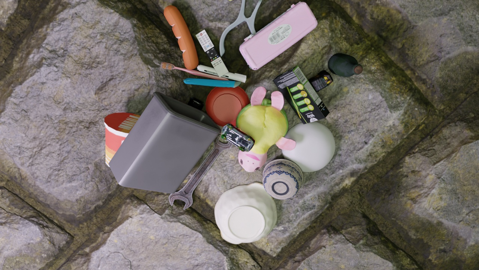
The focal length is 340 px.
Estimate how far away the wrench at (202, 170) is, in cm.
99.3
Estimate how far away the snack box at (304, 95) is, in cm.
89.1
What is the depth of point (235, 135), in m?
0.85
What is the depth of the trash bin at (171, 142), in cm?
86.5
